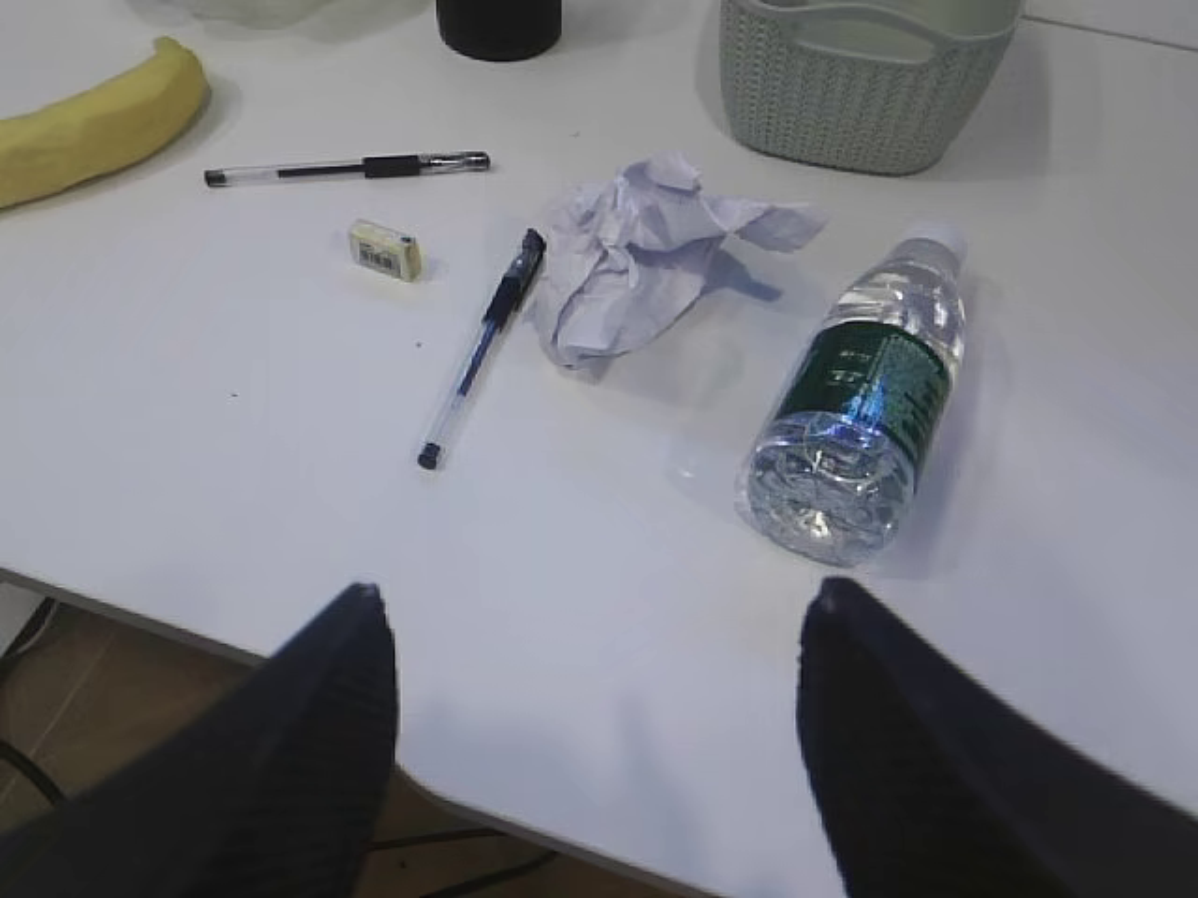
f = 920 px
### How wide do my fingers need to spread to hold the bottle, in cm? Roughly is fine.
About 6 centimetres.

